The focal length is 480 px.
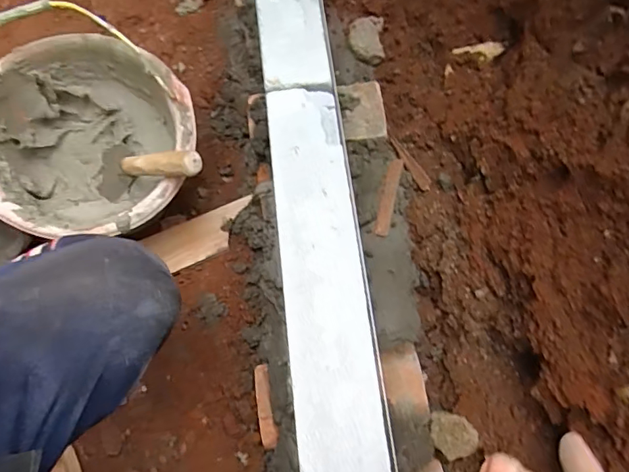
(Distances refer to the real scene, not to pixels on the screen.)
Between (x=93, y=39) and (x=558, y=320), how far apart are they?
26.70 inches

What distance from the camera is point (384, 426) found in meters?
0.402

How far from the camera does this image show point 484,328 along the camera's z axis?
0.624m

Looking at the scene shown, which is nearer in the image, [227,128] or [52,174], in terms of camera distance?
[52,174]

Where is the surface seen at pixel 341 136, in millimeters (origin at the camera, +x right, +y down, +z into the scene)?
(28, -104, 504)

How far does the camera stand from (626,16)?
0.450 meters

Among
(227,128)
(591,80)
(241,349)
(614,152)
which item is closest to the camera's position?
(614,152)

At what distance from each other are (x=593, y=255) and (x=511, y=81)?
271mm

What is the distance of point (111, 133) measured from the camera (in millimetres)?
744

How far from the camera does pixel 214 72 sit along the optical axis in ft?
2.880

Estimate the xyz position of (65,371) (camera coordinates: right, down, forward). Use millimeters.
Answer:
(-196, 107, 374)

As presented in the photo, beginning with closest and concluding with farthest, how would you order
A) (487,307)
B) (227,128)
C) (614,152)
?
(614,152), (487,307), (227,128)

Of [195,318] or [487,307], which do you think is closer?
[487,307]

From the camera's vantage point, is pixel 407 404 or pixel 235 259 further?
pixel 235 259

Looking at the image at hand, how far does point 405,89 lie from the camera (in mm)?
809

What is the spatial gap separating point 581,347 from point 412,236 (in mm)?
298

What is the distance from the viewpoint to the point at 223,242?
74.4 cm

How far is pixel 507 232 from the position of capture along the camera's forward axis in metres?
0.547

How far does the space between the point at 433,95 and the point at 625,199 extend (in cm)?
39.1

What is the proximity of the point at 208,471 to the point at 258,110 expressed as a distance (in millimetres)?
535

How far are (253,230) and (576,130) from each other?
43.7cm

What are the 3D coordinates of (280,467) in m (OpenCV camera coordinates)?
(-0.042, 0.287, 0.591)

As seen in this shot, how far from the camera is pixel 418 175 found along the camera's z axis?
72.9 cm
